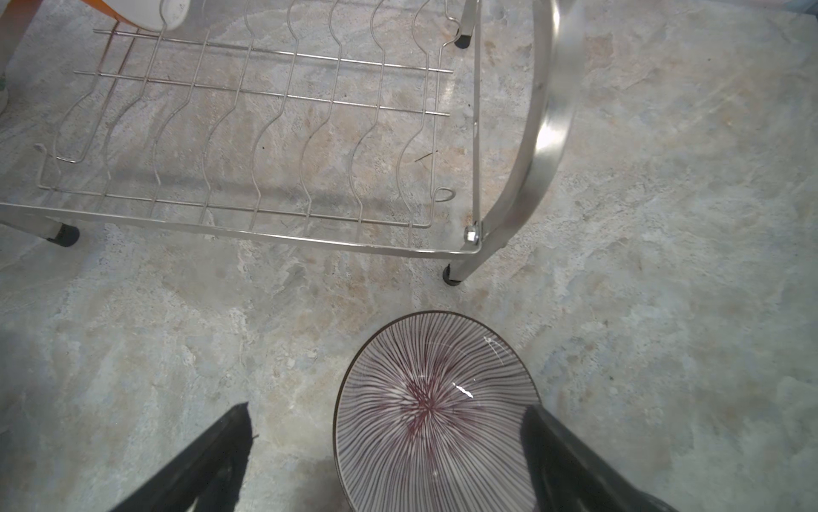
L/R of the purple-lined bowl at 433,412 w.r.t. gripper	right
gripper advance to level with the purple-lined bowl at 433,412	0.047 metres
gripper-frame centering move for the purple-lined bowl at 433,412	0.028 metres right; 0.061 metres down
